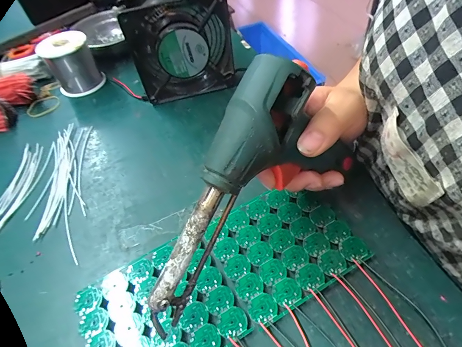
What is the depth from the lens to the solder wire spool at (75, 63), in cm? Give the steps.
Edge pixels: (55, 34), (85, 95)
True size across the view ≈ 9.6 cm
Size in the image = sqrt((85 - 55)^2 + (95 - 34)^2) = 68 px
Focal length ≈ 290 px
Distance = focal length * true size / size in the image = 290 * 9.6 / 68 = 40.9 cm
